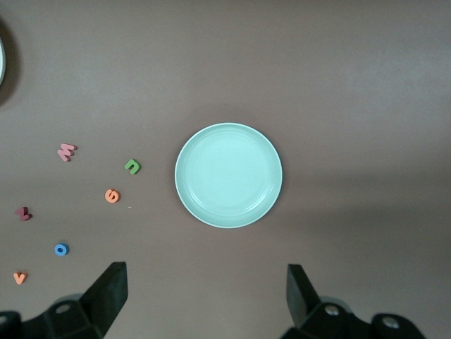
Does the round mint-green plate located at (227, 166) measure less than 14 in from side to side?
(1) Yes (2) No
(1) Yes
